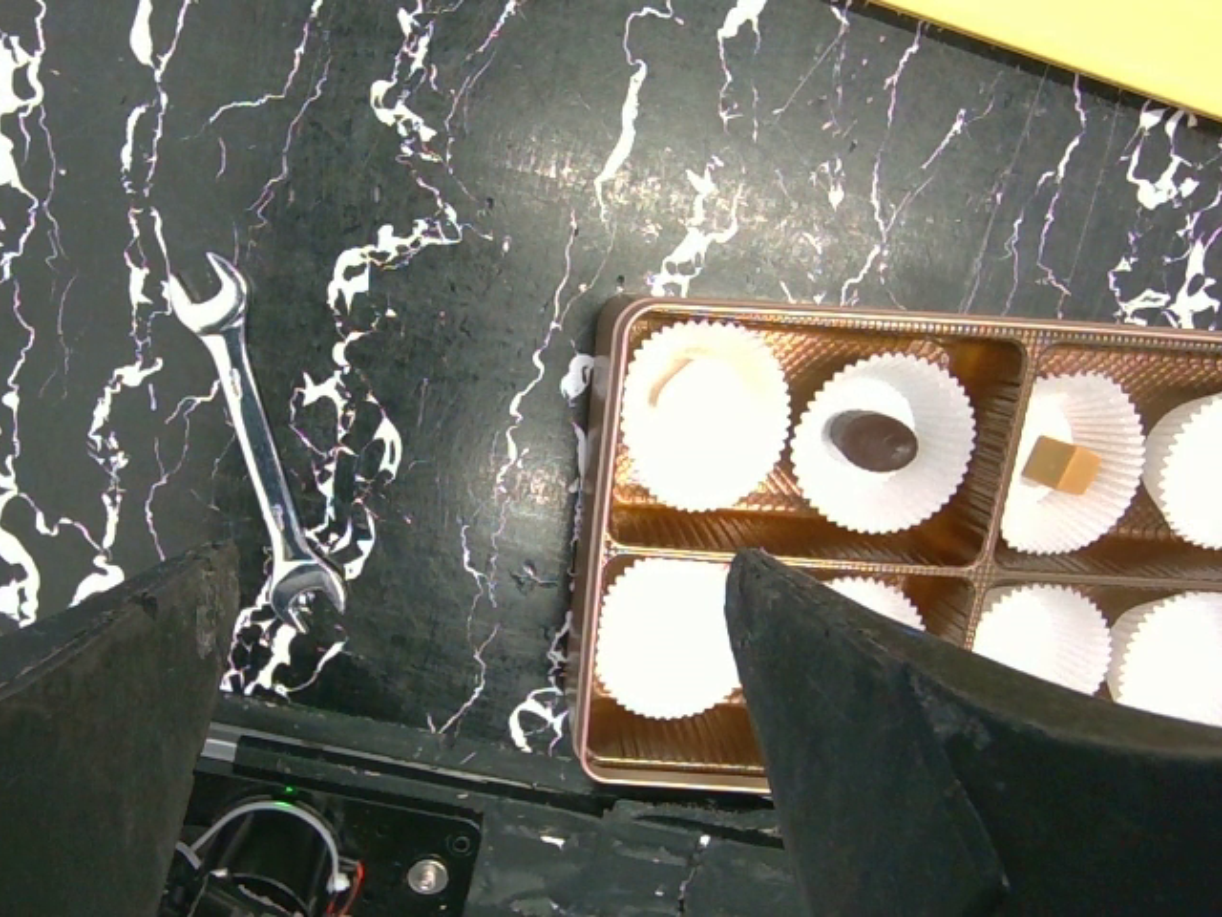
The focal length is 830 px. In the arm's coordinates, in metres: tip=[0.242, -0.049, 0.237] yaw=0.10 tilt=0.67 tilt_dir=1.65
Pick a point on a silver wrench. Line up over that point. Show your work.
Silver wrench: pixel (306, 574)
Where the gripper would land: (478, 403)
Offset right in the image ≈ -0.080 m
Offset up in the image ≈ -0.079 m
Image right, in the arm's axes = (cos(yaw), sin(yaw)) = (cos(0.10), sin(0.10)) = (0.995, 0.100)
Image up, in the arm's axes = (-sin(yaw), cos(yaw)) = (-0.100, 0.995)
Move = offset right × image right + offset up × image up = -0.080 × (0.995, 0.100) + (-0.079) × (-0.100, 0.995) = (-0.072, -0.087) m
New position = tip + move = (0.242, -0.049) + (-0.072, -0.087) = (0.170, -0.136) m
Distance to move = √((-0.072)² + (-0.087)²) = 0.113 m
Already lined up (within 0.02 m)? 0.113 ≥ 0.02, so no
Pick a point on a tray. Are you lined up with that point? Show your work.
Tray: pixel (948, 558)
Where the gripper would land: (478, 403)
Offset right in the image ≈ 0.193 m
Offset up in the image ≈ -0.059 m
Image right, in the arm's axes = (cos(yaw), sin(yaw)) = (cos(0.10), sin(0.10)) = (0.995, 0.100)
Image up, in the arm's axes = (-sin(yaw), cos(yaw)) = (-0.100, 0.995)
Move = offset right × image right + offset up × image up = 0.193 × (0.995, 0.100) + (-0.059) × (-0.100, 0.995) = (0.198, -0.039) m
New position = tip + move = (0.242, -0.049) + (0.198, -0.039) = (0.440, -0.088) m
Distance to move = √(0.198² + (-0.039)²) = 0.202 m
Lined up (within 0.02 m)? 0.202 ≥ 0.02, so no
